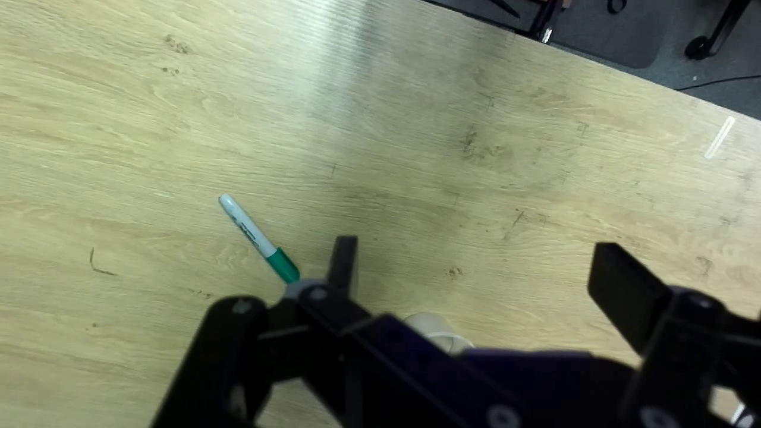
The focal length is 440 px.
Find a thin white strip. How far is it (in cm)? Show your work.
Pixel: (719, 137)
Opposite edges: (707, 158), (732, 117)
Size in the image = sqrt((732 - 707)^2 + (158 - 117)^2) = 48 px
Physical size: about 5.9 cm
Depth = focal length * physical size / size in the image = 440 * 5.9 / 48 = 54.1 cm
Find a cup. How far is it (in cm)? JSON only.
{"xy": [430, 324], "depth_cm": 55.1}
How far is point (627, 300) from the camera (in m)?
0.14
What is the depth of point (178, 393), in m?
0.08
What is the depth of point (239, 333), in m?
0.10
